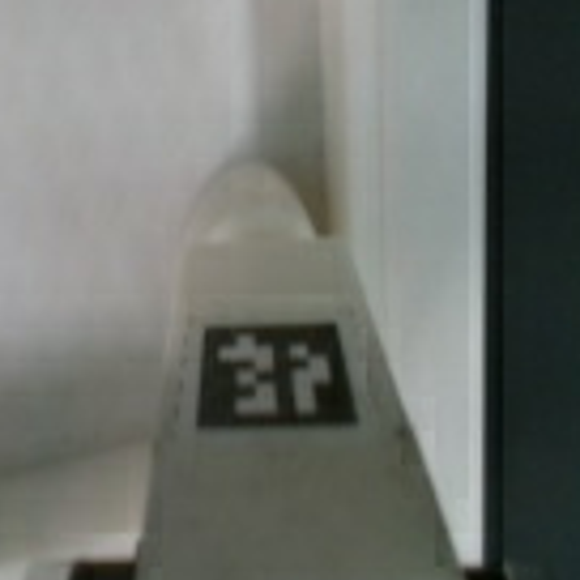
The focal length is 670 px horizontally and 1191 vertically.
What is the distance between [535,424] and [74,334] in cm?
11.7

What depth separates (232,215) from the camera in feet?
0.471

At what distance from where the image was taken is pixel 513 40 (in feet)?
0.535

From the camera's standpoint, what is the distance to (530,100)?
16.6 cm

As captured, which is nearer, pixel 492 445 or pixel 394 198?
pixel 394 198

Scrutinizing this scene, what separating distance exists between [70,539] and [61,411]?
2.0cm

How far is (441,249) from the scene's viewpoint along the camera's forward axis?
141mm

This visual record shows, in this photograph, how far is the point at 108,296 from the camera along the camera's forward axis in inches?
6.13

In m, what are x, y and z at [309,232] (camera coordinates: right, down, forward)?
(0.004, -0.007, 0.151)

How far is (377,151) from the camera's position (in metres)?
0.135

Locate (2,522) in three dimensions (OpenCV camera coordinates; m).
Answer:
(-0.066, 0.030, 0.150)

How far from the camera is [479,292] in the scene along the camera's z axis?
5.66 inches

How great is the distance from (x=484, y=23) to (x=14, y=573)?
11.6 cm

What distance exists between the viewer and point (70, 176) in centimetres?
15.0

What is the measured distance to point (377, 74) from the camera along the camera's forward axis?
0.132 m

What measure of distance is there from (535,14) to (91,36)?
0.103 metres

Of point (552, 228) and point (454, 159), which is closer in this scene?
point (454, 159)

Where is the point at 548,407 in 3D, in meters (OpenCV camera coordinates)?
(0.066, 0.017, 0.181)

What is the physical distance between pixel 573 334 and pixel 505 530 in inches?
1.31
